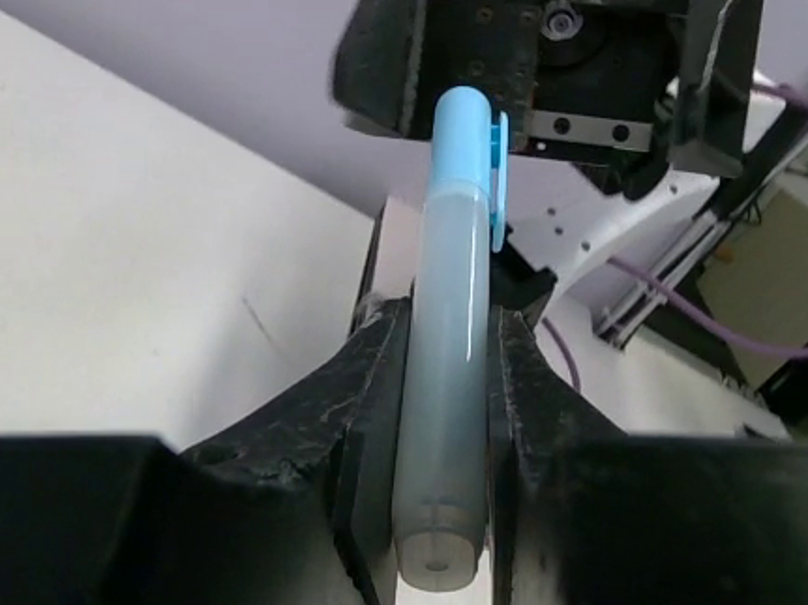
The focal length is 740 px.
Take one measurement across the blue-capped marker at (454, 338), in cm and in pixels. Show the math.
Actual size ≈ 1.3 cm
Edges: (409, 336), (486, 341)
Size in the image = √((486 − 409)² + (341 − 336)²) = 77 px
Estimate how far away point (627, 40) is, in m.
0.255
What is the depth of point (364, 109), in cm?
18.9
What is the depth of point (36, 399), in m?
0.384
